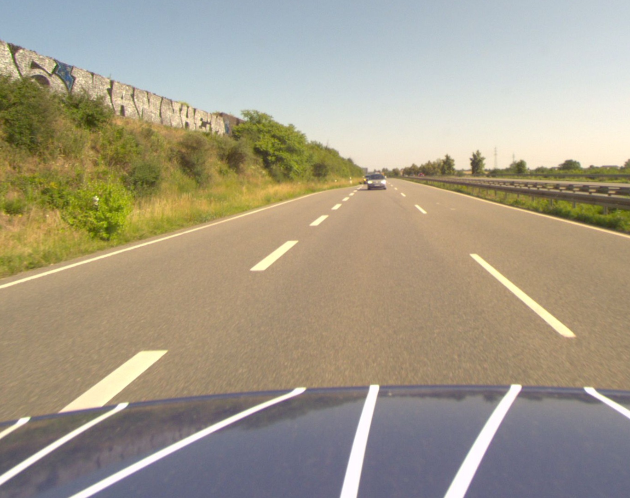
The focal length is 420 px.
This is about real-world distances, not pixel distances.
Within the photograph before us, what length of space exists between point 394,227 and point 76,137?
1453 centimetres

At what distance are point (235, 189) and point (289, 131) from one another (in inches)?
711

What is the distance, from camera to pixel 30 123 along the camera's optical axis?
49.5 feet

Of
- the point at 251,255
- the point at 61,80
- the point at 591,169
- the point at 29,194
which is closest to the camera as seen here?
the point at 251,255

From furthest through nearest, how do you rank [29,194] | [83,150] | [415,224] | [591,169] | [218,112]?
[591,169] > [218,112] > [83,150] > [29,194] > [415,224]

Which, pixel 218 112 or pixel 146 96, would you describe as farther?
pixel 218 112

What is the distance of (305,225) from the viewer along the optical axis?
1428cm

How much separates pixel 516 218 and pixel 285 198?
1764cm

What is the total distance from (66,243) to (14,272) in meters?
2.70

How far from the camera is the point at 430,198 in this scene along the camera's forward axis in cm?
2360

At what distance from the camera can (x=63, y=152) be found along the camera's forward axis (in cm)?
1741

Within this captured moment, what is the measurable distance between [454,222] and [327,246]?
4.69 meters

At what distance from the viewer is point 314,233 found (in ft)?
40.2

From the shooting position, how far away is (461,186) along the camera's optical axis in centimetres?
3255

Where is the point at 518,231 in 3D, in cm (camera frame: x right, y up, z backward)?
(526, 41, -1020)

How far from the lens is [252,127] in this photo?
41755mm

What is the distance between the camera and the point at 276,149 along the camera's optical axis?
43015mm

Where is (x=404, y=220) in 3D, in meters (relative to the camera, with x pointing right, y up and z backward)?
(3.08, 0.96, -13.93)

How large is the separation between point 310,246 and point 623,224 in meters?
7.95

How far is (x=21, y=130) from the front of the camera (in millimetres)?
14964

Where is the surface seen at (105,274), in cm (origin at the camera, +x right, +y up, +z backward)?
(-372, -37, -847)

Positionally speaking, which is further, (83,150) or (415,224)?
(83,150)

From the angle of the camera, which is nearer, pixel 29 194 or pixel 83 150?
pixel 29 194
